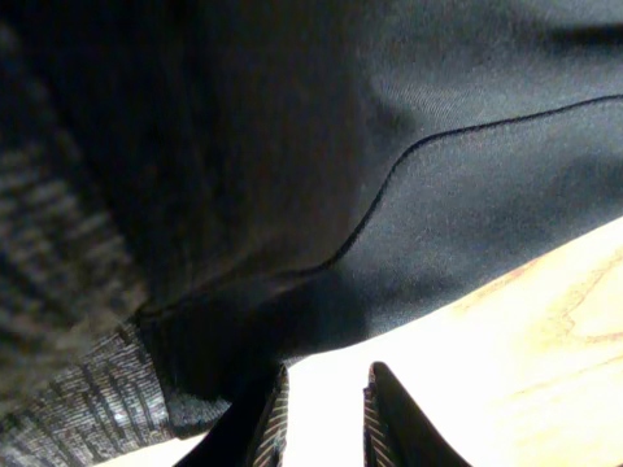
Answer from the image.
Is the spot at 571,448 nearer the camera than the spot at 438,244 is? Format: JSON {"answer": false}
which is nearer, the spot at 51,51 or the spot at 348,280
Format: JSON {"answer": "spot at 51,51"}
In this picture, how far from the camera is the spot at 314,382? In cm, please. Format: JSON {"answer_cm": 12.5}
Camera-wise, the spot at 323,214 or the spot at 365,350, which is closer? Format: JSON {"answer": "spot at 323,214"}
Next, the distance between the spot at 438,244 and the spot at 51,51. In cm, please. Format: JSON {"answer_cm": 9.3}
